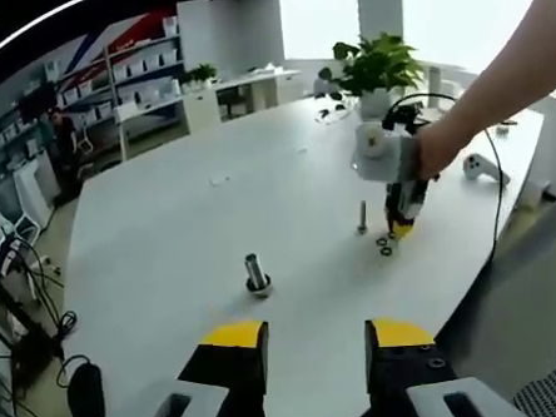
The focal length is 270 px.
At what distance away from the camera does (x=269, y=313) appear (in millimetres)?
331

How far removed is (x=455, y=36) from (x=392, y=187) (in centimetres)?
258.5

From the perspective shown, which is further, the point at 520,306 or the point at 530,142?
the point at 530,142

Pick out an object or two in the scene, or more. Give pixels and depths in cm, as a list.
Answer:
- thicker stud [257,274]: 34.0 cm
- thin stud [362,217]: 41.5 cm

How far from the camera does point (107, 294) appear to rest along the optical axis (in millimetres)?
393

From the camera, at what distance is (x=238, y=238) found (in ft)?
1.545

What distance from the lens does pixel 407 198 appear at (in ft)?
1.065

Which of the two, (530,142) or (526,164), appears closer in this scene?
(526,164)

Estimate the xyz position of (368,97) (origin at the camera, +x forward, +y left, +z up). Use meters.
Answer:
(0.971, -0.361, 0.457)

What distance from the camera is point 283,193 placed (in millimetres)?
575

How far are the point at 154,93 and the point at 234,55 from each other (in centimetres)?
293.3

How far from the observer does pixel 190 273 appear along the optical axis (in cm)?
41.5

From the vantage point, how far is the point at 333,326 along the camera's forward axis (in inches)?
11.72

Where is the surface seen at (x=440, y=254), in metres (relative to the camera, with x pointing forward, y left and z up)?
(0.352, -0.249, -0.074)

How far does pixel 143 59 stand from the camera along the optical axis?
13.799 feet

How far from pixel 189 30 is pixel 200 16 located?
1.307 ft

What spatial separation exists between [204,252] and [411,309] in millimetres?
343
